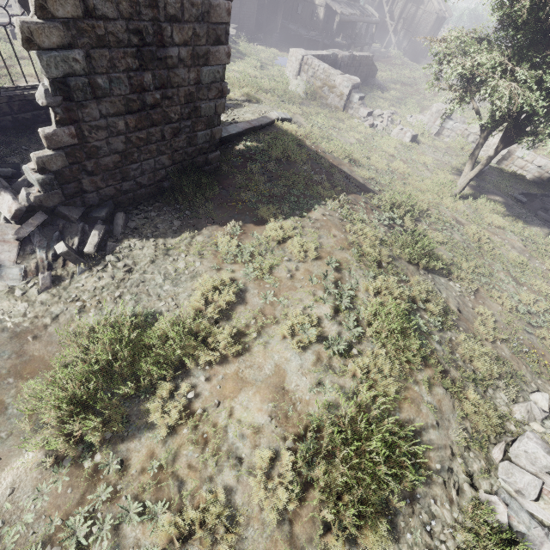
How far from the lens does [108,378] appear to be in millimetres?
4664

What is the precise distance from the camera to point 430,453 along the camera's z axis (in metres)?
4.28

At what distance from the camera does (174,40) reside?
6.04 m

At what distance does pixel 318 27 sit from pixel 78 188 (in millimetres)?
39969

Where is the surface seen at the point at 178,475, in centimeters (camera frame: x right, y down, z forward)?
(-142, 294, 403)

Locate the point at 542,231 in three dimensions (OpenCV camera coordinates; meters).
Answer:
(12.17, -1.97, 12.50)

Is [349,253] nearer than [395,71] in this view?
Yes

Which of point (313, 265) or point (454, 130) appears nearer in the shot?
point (313, 265)

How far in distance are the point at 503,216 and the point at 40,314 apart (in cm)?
1749

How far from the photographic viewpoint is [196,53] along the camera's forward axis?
6.62 metres

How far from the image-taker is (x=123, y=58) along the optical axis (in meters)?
5.52

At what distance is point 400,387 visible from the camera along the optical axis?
186 inches

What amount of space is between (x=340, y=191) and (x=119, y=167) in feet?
23.0

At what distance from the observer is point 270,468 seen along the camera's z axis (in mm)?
3982

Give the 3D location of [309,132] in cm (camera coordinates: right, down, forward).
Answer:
(171, -698, 1349)

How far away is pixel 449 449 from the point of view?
4445mm

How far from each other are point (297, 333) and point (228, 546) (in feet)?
10.4

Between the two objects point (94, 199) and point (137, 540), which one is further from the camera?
point (94, 199)

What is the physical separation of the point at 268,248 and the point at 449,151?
1876 cm

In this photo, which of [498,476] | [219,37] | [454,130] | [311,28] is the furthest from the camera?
[311,28]

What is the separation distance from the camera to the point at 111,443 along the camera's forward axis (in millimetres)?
4207

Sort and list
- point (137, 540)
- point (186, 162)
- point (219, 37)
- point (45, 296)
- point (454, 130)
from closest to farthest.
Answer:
point (137, 540) < point (45, 296) < point (219, 37) < point (186, 162) < point (454, 130)

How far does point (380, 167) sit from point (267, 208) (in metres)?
8.46
